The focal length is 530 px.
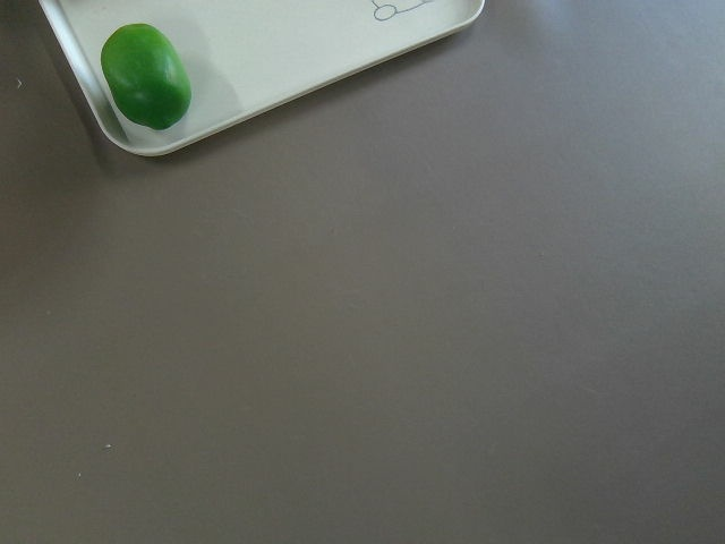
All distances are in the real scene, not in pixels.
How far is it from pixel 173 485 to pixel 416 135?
284 mm

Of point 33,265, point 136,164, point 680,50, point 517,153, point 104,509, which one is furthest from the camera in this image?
point 680,50

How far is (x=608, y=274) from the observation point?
1.258ft

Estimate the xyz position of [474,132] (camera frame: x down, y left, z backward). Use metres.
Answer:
(-0.107, -0.083, -0.393)

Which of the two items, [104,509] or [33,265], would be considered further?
[33,265]

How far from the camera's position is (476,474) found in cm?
34.2

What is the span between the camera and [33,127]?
351 mm

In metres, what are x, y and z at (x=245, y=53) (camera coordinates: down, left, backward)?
(-0.159, 0.085, -0.379)

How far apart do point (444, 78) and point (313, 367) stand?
23.6cm

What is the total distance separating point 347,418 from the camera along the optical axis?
1.111 ft

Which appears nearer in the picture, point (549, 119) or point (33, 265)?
point (33, 265)

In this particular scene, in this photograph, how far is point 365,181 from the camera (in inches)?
14.70

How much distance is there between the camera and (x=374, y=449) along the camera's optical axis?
337 mm

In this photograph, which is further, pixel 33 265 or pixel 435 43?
pixel 435 43

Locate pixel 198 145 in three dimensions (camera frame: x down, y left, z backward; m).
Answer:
(-0.089, 0.113, -0.363)

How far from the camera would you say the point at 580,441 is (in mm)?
355

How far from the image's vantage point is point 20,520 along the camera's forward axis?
0.995ft

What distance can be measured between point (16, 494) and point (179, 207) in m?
0.196

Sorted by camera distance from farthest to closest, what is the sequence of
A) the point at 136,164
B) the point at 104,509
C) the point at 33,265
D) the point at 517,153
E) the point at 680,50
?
the point at 680,50, the point at 517,153, the point at 136,164, the point at 33,265, the point at 104,509

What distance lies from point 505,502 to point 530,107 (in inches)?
11.22

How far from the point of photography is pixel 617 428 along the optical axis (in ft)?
1.183

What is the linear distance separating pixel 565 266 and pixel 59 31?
390mm

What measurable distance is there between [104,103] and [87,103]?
1.3 centimetres
